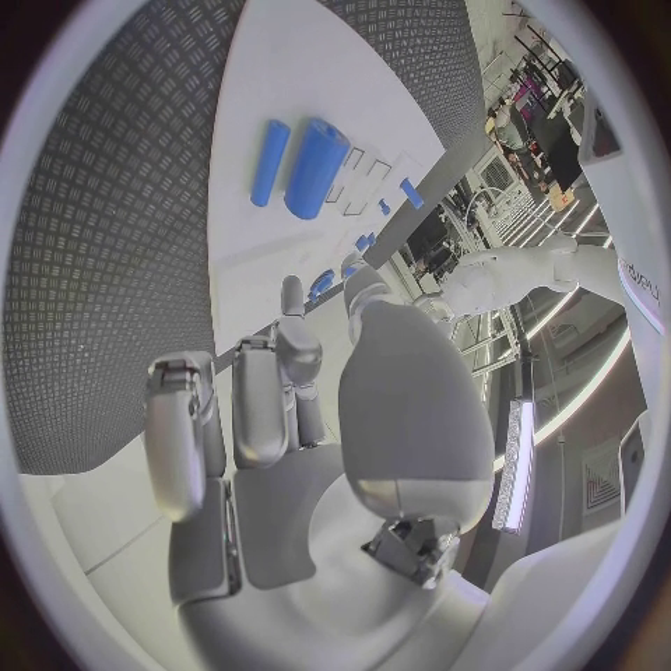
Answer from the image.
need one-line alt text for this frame Fisheye wrist view of a robot hand in front of a white work surface with blue parts on it.
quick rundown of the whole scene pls A grey and white robot hand fills the lower part of a fisheye view, with a white surface holding several blue parts beyond it. Dark textured panels flank the surface, and another pale robot arm is visible on the right. The background looks like a workshop or lab with bright strip lights and a person near the top right.
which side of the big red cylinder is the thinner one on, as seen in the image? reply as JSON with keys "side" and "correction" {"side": "left", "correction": "the big cylinder is blue, not red"}
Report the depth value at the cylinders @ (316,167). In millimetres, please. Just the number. 114
